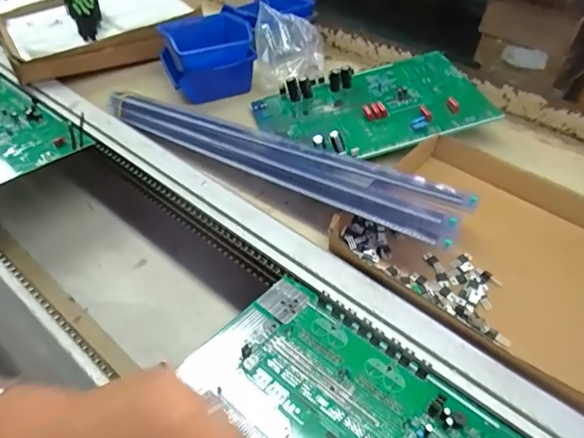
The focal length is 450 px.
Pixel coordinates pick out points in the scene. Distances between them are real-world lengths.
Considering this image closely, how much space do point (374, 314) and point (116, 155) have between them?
405 mm

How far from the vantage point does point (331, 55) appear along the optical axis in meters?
0.838

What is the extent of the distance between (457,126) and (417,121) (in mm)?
56

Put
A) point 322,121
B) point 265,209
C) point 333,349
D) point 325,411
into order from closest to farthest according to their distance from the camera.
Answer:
point 325,411, point 333,349, point 265,209, point 322,121

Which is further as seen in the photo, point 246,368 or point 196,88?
point 196,88

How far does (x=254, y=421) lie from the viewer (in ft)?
1.169

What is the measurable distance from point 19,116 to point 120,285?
31.4 centimetres

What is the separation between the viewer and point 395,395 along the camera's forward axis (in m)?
0.377

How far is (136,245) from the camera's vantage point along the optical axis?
0.638 metres

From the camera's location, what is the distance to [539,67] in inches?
92.65

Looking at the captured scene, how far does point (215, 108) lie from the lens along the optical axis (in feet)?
2.402

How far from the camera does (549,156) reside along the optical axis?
0.635 meters

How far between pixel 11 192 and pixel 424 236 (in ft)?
1.965

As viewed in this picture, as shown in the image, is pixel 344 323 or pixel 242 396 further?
pixel 344 323

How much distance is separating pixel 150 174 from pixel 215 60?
210mm

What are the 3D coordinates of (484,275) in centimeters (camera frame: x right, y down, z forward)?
(19.9, 5.9, 46.9)

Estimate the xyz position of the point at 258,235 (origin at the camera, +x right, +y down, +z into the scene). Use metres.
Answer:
(-0.037, 0.018, 0.500)

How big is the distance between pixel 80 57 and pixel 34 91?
0.092 metres

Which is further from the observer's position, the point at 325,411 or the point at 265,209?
the point at 265,209

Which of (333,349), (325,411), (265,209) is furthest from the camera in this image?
(265,209)

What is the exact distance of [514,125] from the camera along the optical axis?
2.210ft

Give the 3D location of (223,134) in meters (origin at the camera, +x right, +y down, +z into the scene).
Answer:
(-0.091, -0.112, 0.599)

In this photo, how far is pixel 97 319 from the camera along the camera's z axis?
1.823ft
